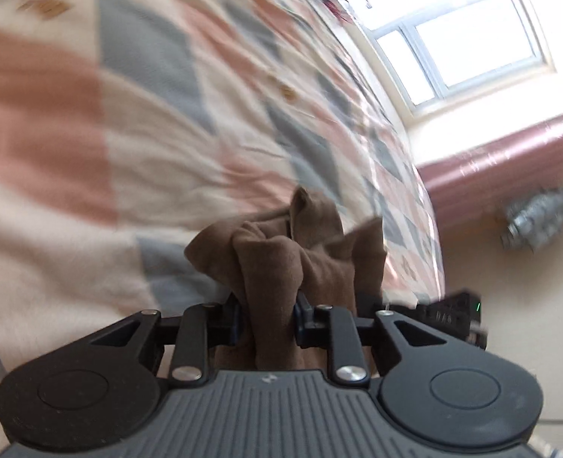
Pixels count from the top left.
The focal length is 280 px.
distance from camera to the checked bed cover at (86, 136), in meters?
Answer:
It's about 0.151 meters away.
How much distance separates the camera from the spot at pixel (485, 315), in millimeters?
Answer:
Around 1475 millimeters.
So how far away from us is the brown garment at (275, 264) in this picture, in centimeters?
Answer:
Approximately 10.9 centimeters.
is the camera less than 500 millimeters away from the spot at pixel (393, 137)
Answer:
no
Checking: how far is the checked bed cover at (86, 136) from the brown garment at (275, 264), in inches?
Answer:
That's roughly 6.2 inches.
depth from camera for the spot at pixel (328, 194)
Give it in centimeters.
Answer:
Its depth is about 43.0 centimeters.
